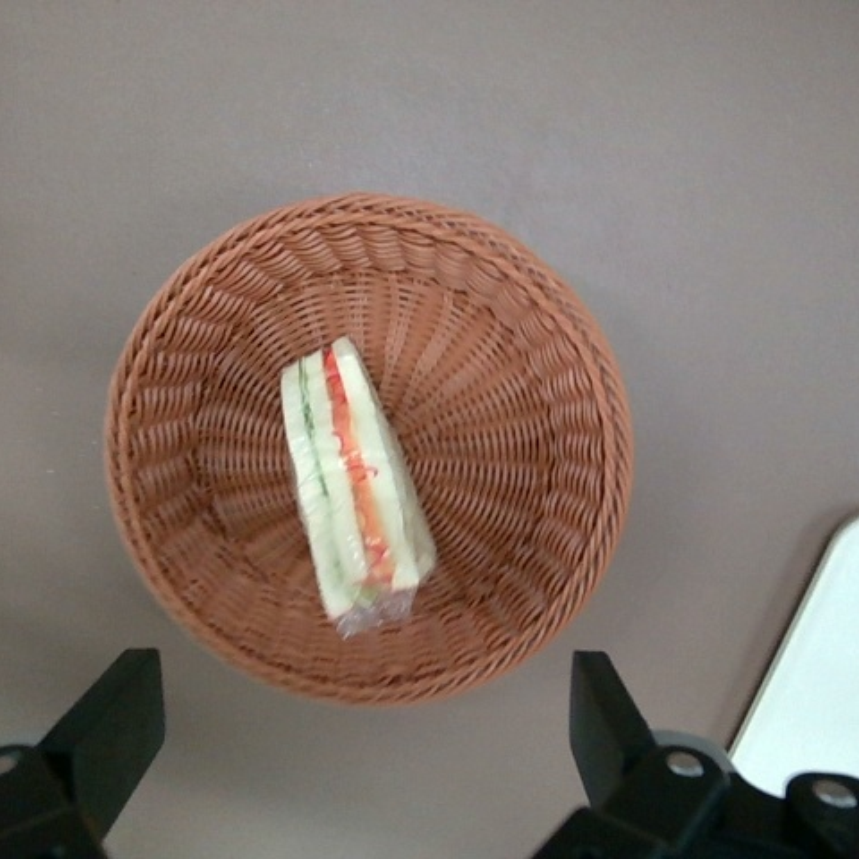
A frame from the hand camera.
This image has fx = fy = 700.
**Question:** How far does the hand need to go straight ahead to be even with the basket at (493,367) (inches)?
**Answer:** 10

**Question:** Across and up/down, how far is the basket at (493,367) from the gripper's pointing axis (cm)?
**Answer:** 5 to the right / 5 up

